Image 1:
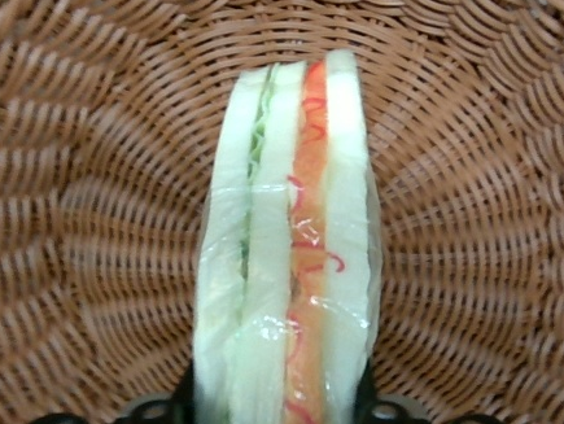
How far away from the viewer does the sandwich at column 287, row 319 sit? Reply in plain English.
5.3 inches, roughly.
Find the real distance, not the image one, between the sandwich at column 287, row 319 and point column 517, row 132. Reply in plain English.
Roughly 5.1 inches.
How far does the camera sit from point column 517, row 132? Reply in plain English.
Close to 7.8 inches.
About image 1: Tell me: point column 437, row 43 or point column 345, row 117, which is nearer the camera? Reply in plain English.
Point column 345, row 117 is closer.
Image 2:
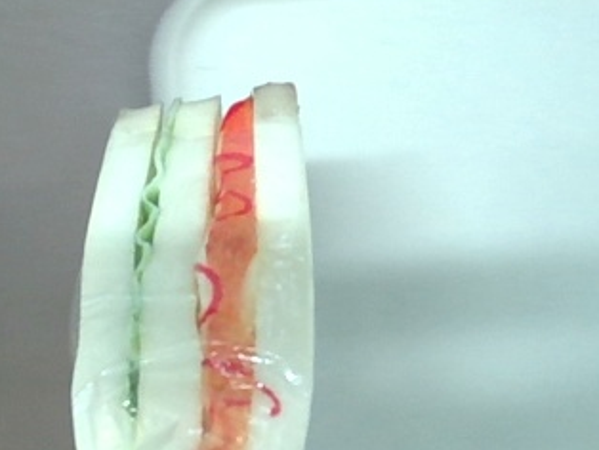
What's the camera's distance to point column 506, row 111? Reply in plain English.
About 11.9 inches.
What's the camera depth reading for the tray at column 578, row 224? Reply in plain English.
Looks like 12.1 inches.
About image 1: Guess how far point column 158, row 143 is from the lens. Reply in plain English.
Somewhere near 8.8 inches.
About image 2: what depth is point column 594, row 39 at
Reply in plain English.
About 11.8 inches from the camera.
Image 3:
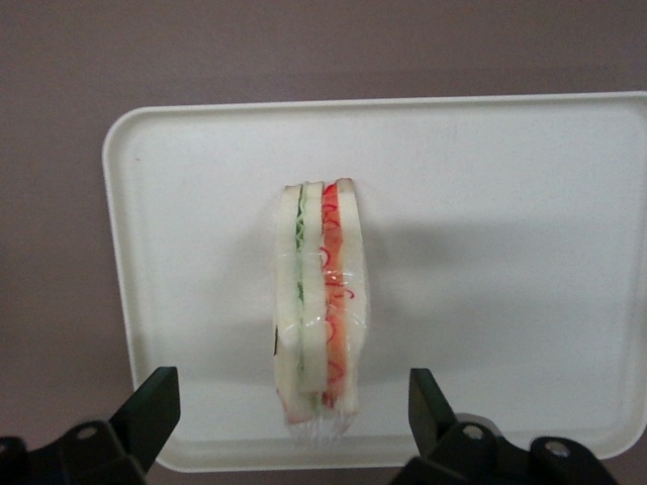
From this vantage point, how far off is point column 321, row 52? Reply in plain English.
Somewhere near 9.9 inches.
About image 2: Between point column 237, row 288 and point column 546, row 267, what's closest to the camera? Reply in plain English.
It looks like point column 237, row 288 is nearer.
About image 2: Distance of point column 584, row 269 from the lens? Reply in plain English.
Estimated at 12.1 inches.
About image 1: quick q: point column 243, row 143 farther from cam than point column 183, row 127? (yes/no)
no
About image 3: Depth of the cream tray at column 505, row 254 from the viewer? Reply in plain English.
That's 10.8 inches.
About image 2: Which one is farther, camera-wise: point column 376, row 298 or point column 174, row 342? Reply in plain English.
Point column 376, row 298 lies farther out.
